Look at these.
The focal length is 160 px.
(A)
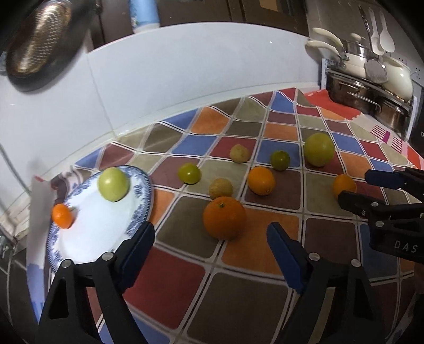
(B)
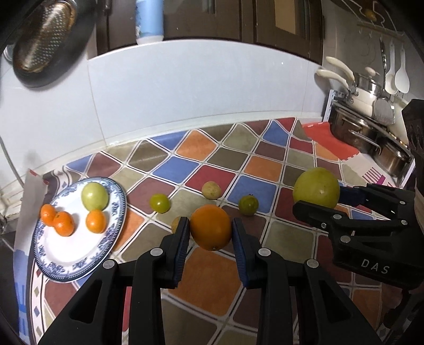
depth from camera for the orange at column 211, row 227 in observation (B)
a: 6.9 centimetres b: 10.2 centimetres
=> b
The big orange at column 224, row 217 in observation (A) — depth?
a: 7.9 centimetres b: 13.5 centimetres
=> b
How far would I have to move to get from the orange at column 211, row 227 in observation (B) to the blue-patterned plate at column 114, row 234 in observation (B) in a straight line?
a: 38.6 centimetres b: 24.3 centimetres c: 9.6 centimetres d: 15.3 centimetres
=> d
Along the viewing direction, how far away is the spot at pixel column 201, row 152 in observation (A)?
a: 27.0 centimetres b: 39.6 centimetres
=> a
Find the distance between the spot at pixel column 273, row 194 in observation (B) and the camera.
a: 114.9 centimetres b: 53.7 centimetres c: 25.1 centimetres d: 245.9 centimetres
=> c
